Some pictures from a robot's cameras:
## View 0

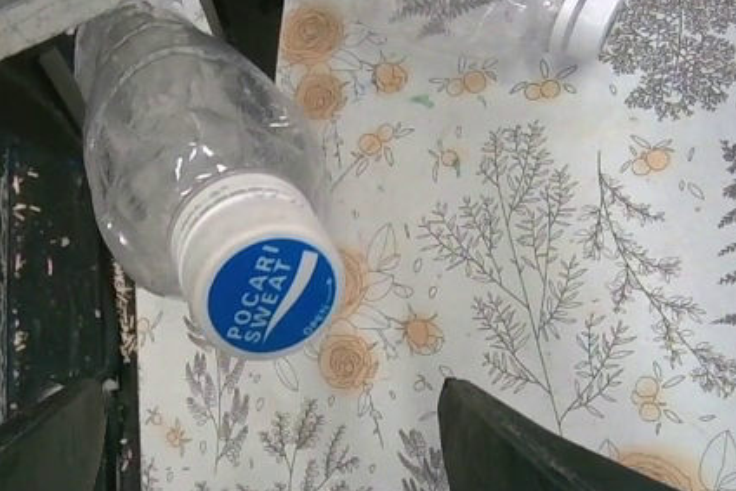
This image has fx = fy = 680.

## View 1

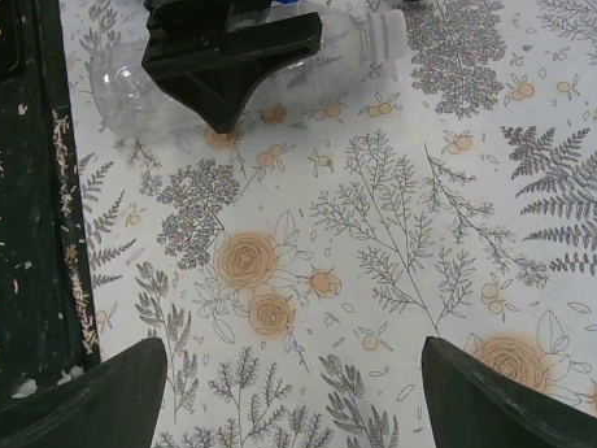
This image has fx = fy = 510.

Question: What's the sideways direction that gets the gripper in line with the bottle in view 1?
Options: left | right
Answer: left

